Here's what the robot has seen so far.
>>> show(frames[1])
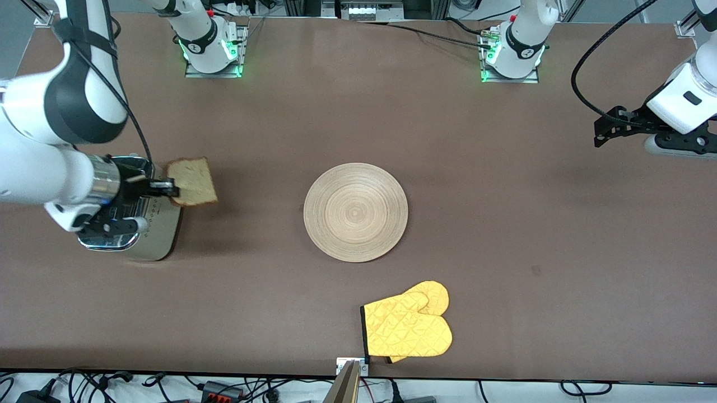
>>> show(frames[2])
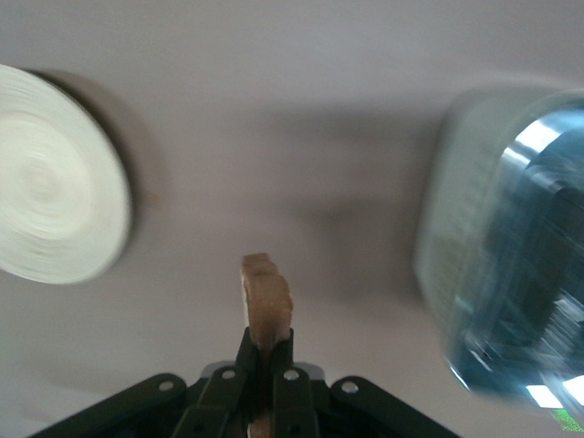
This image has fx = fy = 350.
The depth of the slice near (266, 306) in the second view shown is fourteen centimetres.
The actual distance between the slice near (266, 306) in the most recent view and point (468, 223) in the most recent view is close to twenty-one centimetres.
